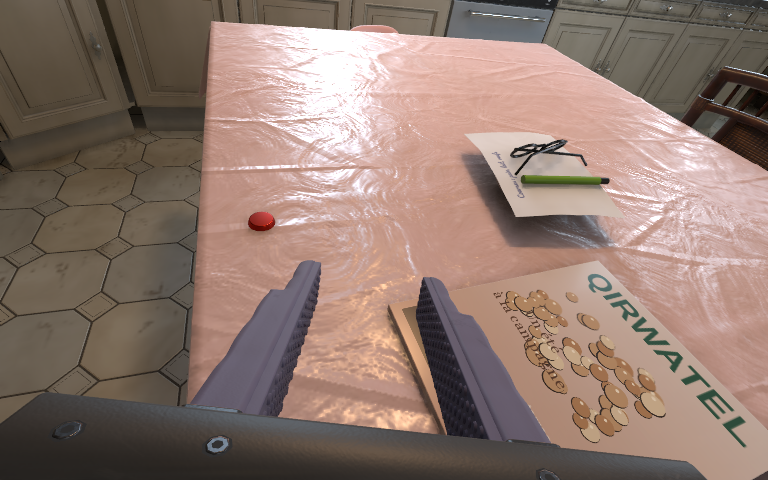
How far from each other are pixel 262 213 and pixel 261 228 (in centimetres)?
2.4

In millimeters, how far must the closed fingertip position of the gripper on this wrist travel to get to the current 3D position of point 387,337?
170

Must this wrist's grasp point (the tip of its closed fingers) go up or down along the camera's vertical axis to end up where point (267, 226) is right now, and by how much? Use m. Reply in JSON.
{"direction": "up", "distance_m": 0.043}

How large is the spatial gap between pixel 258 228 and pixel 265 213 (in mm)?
25

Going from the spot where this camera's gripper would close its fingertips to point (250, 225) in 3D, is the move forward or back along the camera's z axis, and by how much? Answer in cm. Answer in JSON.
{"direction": "forward", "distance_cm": 23.6}

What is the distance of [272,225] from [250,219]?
0.026 meters

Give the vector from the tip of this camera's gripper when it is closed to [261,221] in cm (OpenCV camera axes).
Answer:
(-13.7, -4.9, 24.0)

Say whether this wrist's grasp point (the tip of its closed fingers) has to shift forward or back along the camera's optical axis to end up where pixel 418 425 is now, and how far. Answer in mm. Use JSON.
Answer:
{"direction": "forward", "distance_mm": 98}

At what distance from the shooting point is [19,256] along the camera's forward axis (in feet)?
4.191

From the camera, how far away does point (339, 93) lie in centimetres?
75.8

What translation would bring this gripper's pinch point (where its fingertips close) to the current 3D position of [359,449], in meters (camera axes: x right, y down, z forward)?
(0.003, 0.010, -0.139)

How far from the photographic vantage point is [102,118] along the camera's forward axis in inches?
69.21

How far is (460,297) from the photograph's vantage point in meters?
0.399

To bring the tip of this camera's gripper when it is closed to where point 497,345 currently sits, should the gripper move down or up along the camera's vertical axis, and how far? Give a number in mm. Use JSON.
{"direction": "down", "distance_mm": 74}

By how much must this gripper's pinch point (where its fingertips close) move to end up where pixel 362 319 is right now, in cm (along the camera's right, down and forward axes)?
(-1.3, 5.1, 16.7)

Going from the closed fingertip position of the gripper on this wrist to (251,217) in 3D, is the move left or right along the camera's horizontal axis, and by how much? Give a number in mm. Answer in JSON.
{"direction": "left", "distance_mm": 150}

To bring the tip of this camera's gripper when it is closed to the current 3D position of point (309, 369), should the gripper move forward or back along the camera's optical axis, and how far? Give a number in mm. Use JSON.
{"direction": "forward", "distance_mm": 121}

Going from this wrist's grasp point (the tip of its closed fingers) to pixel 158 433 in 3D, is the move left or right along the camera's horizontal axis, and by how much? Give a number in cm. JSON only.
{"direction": "left", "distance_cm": 3.0}

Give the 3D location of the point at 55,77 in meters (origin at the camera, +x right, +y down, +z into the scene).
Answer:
(-1.304, -0.645, 1.499)

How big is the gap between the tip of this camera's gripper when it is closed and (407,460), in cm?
14.0
